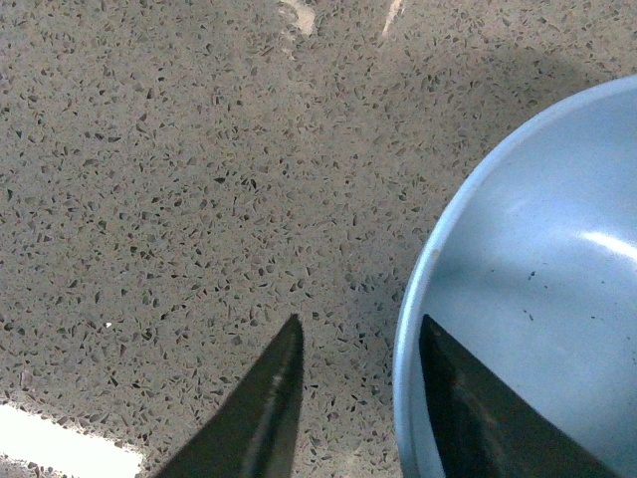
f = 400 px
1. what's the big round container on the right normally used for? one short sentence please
it's normally used for holding food or other small items.
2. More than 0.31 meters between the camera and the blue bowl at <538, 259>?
No.
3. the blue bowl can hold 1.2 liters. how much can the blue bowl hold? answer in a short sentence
the blue bowl can hold 1.2 liters.
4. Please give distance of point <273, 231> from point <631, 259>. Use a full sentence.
Going straight from point <273, 231> to point <631, 259> covers 0.119 meters.
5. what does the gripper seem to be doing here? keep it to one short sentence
it seems to be reaching for the rim of the blue bowl, maybe to grasp it.
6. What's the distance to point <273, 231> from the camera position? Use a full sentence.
From the viewpoint of this photo, point <273, 231> is 0.132 meters away.
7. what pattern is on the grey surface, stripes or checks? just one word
speckled
